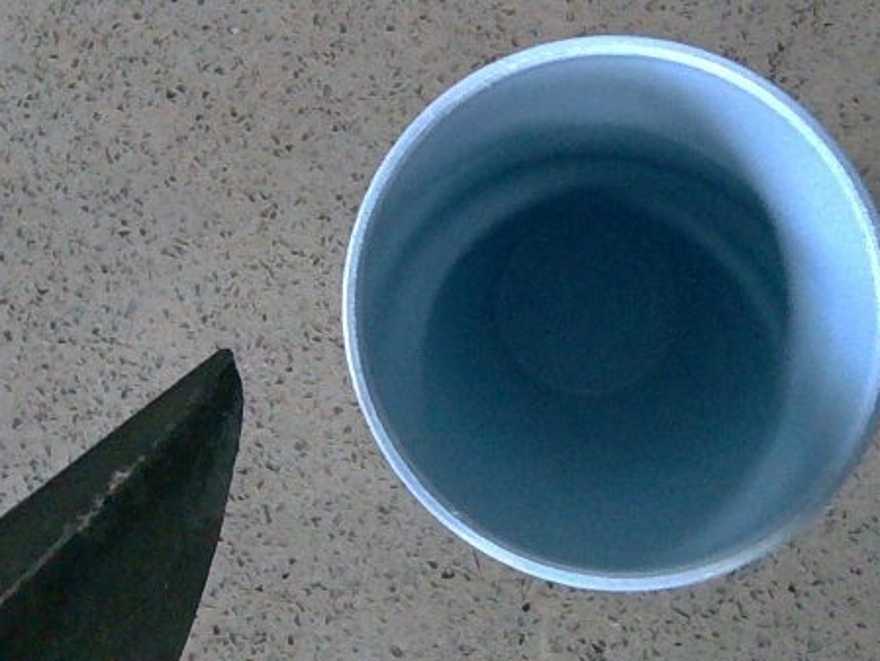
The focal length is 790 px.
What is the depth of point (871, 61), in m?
0.215
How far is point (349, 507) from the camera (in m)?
0.210
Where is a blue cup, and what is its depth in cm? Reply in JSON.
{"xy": [622, 293], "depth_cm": 21.2}
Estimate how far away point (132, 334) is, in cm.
22.3
